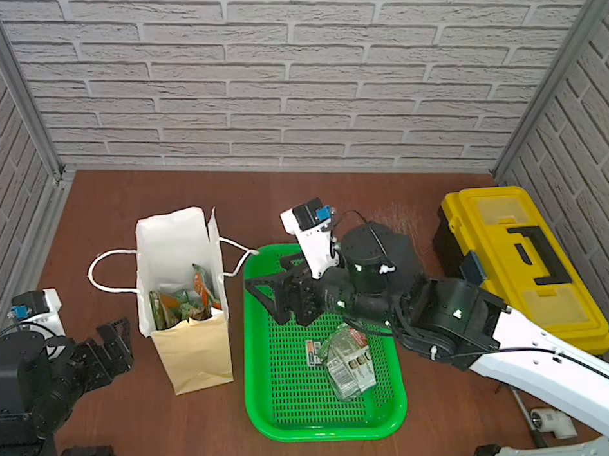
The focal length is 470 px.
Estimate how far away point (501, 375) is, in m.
0.458
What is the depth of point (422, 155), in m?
1.238
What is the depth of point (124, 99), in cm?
110.8
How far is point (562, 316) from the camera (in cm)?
78.2
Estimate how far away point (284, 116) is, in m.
1.140
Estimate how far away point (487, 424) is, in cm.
83.9
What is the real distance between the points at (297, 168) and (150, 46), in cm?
48.8
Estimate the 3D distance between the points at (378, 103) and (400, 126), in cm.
9.7
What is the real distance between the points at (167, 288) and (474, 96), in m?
0.830
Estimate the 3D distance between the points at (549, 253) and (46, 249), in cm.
105.2
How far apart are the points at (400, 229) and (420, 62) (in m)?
0.380
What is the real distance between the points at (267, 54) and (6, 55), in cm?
55.3
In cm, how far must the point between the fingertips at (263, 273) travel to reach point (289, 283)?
9.3
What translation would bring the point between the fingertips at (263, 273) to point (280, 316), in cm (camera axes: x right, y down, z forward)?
1.9, 4.2, -8.2
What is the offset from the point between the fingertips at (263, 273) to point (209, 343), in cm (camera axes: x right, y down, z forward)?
-8.1, 11.2, 5.0
